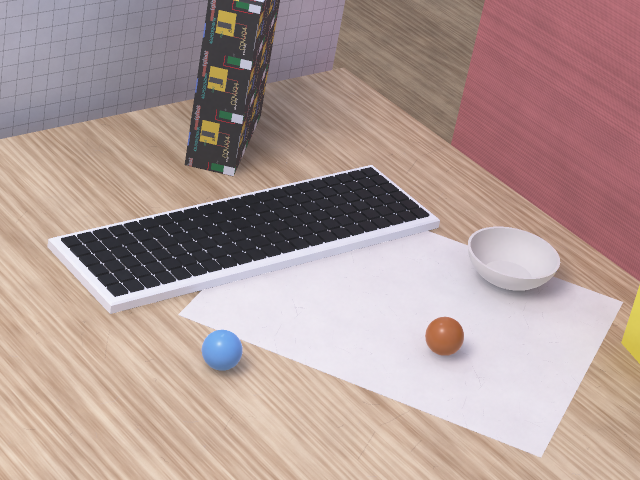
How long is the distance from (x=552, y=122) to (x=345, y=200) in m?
0.507

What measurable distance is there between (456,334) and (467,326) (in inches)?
3.01

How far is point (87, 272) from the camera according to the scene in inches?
69.64

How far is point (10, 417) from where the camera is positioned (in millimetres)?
1578

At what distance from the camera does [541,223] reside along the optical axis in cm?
203.3

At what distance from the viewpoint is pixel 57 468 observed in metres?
1.530

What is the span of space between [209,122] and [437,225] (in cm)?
28.5

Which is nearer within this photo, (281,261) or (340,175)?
(281,261)

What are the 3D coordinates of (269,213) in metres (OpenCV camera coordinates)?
(-0.056, -0.029, 1.919)

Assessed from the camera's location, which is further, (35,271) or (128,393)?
(35,271)

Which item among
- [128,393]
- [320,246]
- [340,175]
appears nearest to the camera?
[128,393]

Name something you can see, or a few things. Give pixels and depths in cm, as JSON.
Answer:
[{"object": "ball", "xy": [222, 350], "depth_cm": 166.5}]

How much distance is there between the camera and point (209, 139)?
198.7 cm

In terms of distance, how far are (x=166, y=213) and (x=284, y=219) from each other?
0.131 m

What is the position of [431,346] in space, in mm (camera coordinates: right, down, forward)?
(113, 108, 1757)

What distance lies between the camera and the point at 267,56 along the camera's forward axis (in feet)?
6.764

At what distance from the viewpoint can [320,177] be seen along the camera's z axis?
2.010 m

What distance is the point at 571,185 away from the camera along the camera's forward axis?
7.769ft
